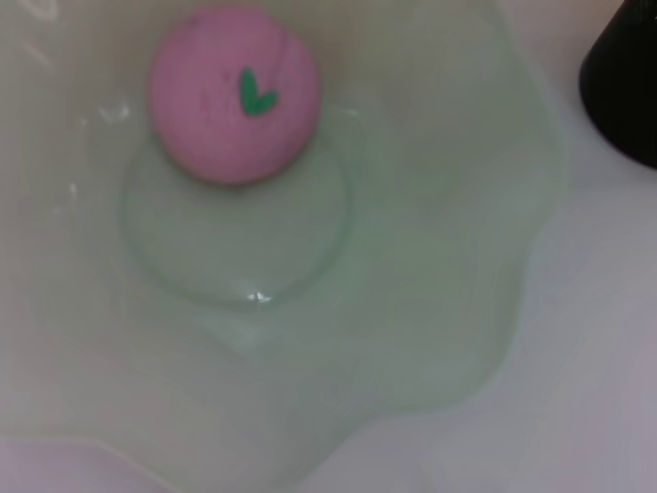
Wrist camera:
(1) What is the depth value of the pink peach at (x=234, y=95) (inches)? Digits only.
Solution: 8.9
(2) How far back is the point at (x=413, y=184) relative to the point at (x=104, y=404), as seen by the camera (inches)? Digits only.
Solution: 1.6
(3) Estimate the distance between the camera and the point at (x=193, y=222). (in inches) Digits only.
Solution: 9.7
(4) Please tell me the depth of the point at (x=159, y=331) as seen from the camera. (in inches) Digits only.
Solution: 9.1
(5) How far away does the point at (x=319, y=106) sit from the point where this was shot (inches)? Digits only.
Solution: 9.9
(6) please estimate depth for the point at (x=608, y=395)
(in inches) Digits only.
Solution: 9.3
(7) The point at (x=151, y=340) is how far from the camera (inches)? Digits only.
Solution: 9.0
